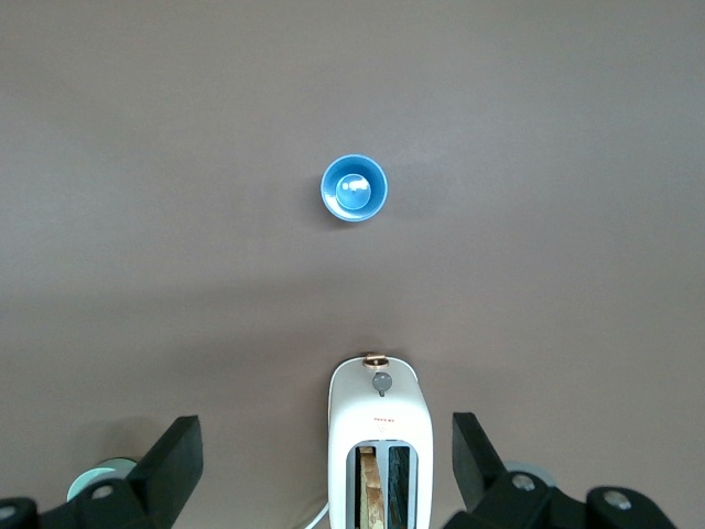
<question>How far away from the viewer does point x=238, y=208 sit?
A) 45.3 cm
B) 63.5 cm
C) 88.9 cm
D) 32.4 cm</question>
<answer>B</answer>
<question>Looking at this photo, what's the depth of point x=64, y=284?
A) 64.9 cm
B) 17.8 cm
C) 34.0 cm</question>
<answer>A</answer>
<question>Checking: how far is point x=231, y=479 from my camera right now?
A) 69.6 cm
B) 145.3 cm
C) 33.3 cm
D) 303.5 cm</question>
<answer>A</answer>
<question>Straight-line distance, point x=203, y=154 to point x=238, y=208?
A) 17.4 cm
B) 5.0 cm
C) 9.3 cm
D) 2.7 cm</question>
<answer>C</answer>
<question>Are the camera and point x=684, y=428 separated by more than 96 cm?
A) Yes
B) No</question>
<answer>B</answer>
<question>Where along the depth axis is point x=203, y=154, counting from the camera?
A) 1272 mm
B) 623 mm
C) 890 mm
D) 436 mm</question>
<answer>B</answer>
